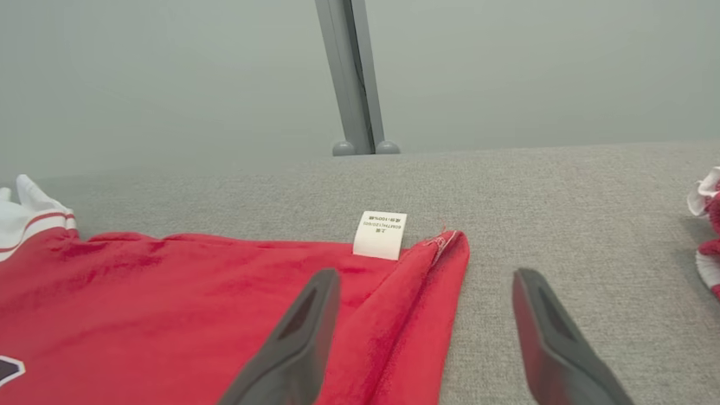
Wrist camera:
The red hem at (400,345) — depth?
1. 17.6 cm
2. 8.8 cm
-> 1.
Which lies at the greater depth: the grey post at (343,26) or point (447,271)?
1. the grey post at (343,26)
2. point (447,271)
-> 1.
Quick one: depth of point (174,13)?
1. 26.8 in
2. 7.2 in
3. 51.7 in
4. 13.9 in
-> 1.
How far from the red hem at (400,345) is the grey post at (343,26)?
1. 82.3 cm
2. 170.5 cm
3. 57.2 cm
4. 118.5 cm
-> 3.
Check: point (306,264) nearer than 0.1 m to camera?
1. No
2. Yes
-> 1.
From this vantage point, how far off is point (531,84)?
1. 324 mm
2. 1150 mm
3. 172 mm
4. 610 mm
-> 4.
